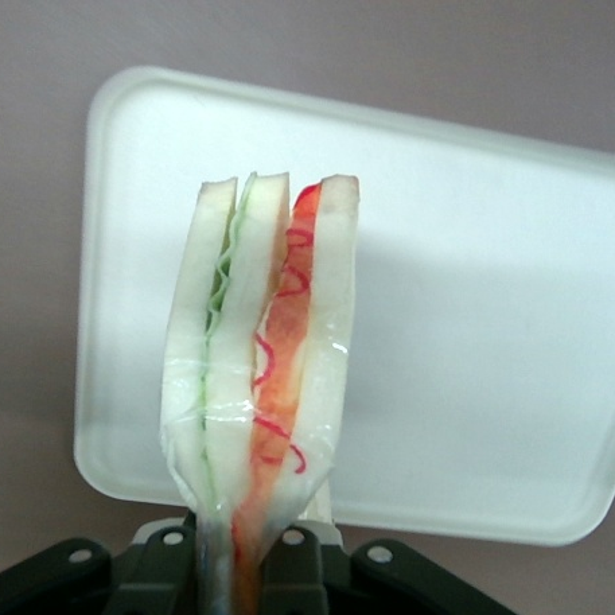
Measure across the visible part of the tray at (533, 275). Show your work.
Real size ≈ 27.9 cm
Edges: (363, 526), (409, 116)
Size in pixels = √((409 - 363)² + (526 - 116)²) = 413 px
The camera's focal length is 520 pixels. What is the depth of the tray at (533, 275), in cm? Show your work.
Distance from the camera = focal length × real size / size in pixels = 520 × 27.9 / 413 = 35.1 cm
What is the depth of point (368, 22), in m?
0.279
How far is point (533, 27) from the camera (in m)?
0.284
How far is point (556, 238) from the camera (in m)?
0.322
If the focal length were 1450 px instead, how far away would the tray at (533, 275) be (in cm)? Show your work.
Distance from the camera = focal length × real size / size in pixels = 1450 × 27.9 / 413 = 98.0 cm
